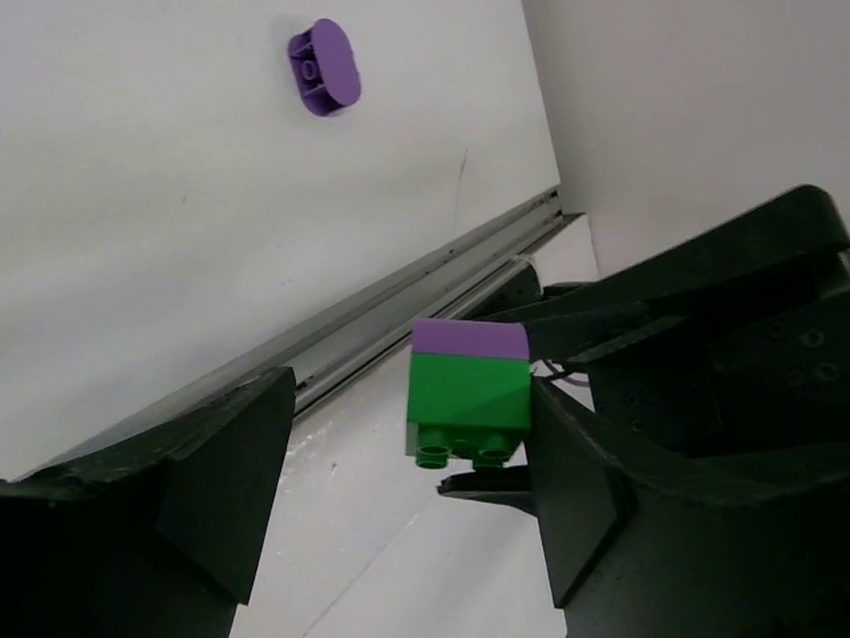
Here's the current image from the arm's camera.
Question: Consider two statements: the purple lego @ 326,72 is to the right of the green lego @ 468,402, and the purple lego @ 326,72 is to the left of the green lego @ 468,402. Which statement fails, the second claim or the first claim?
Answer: the first claim

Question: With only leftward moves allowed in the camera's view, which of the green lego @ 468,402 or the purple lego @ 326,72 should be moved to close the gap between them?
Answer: the green lego

